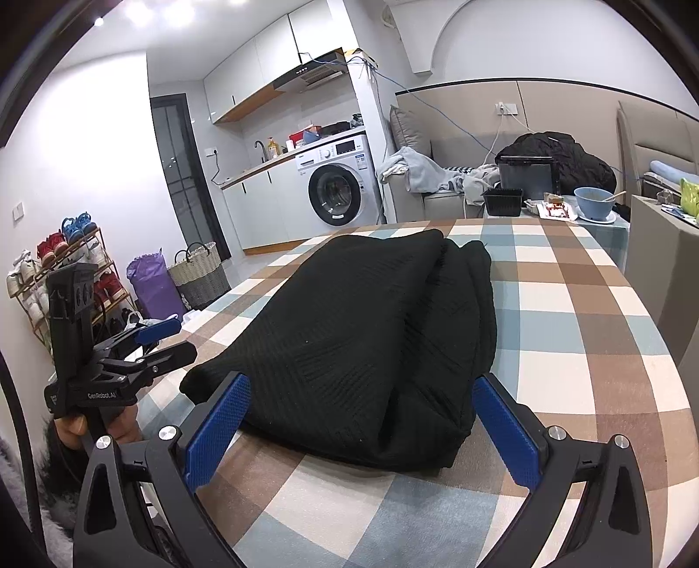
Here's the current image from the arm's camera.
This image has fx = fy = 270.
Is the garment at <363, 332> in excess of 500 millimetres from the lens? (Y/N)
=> N
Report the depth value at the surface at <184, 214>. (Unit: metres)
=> 2.500 metres
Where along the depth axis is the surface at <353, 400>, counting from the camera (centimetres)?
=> 15.8 centimetres
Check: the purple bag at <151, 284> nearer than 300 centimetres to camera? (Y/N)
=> Y
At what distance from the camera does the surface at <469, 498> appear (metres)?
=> 0.114 metres
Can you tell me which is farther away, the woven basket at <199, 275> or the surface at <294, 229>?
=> The surface at <294, 229>
